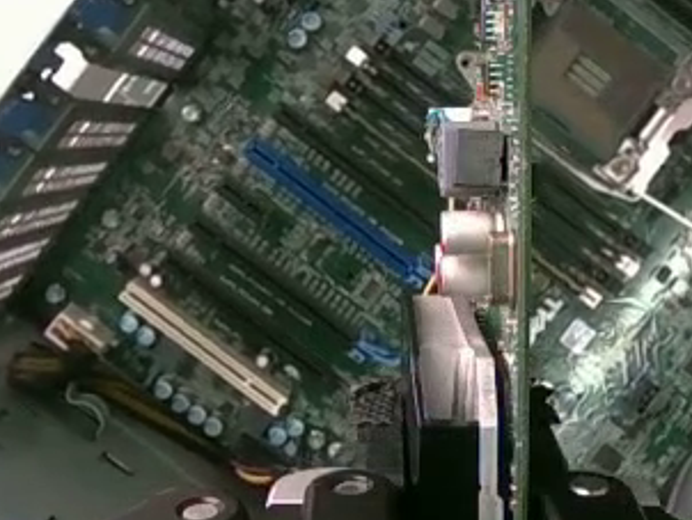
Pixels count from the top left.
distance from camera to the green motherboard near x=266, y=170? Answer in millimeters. 395
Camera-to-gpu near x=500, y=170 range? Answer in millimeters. 132
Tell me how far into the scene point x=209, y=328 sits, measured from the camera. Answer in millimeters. 410
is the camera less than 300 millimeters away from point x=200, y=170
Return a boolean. False
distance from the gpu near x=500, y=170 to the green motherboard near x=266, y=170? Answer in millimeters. 270
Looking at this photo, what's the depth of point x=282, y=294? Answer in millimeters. 409
